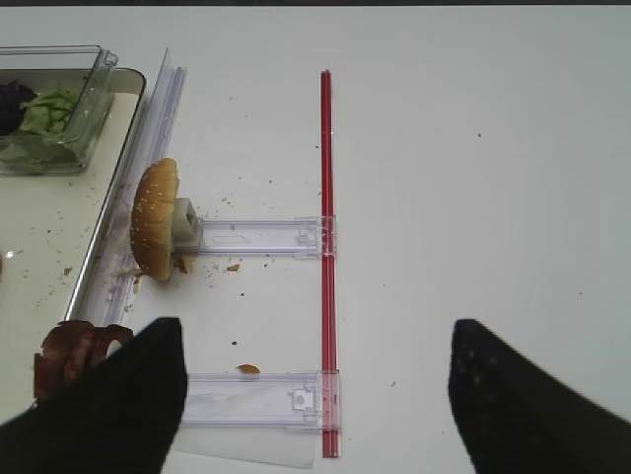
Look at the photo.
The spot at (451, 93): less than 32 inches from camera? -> yes
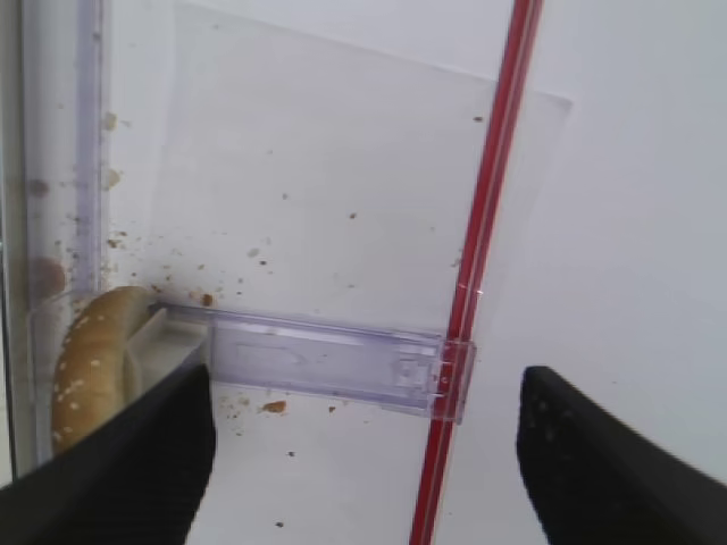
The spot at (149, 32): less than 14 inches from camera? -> yes
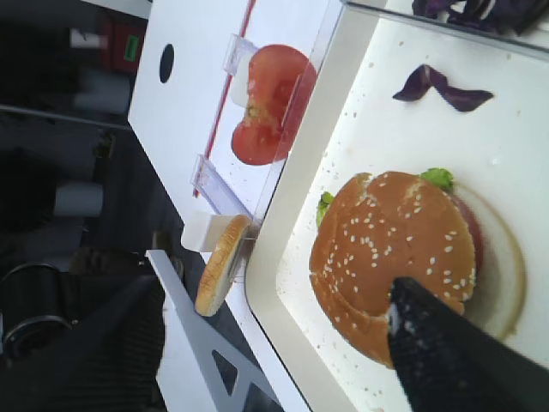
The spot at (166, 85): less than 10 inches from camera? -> no
